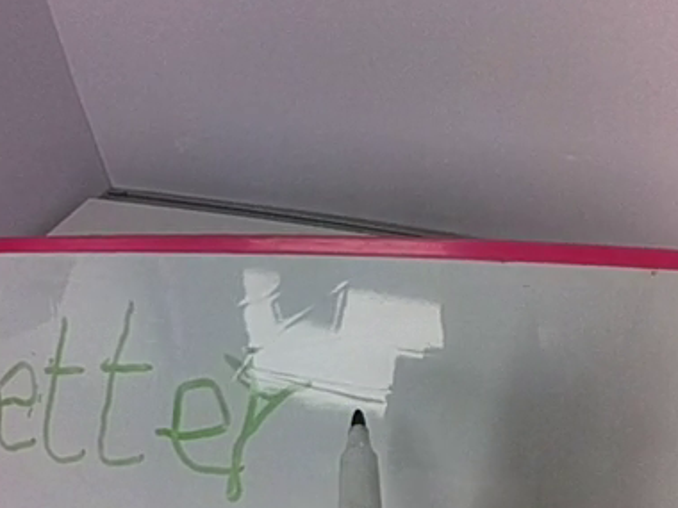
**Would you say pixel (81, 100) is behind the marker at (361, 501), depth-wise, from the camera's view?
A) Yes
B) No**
A)

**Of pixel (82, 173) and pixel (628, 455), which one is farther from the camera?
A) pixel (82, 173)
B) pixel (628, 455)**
A)

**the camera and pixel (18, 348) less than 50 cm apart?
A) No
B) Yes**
B)

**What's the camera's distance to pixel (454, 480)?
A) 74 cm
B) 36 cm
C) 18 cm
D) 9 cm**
C)

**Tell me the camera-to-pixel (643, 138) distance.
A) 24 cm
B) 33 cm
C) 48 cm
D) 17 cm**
C)

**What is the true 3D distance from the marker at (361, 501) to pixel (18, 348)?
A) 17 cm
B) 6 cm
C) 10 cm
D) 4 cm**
A)

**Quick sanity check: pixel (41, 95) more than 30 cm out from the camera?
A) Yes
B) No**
A)

